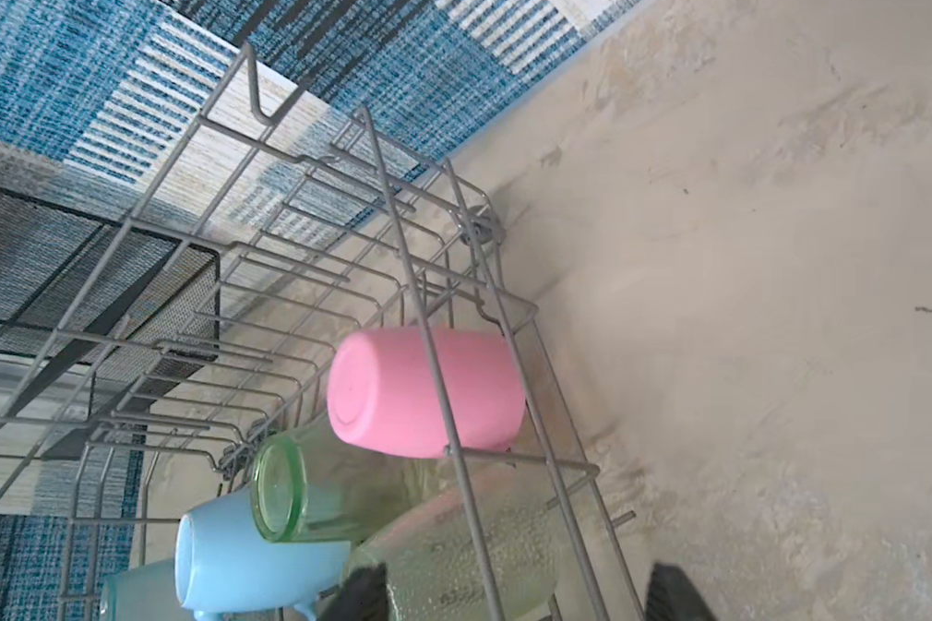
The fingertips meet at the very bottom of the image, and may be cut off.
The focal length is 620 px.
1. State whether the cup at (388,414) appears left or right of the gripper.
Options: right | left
left
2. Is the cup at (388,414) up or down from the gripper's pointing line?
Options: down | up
down
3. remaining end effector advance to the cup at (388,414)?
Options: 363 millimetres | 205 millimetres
205 millimetres
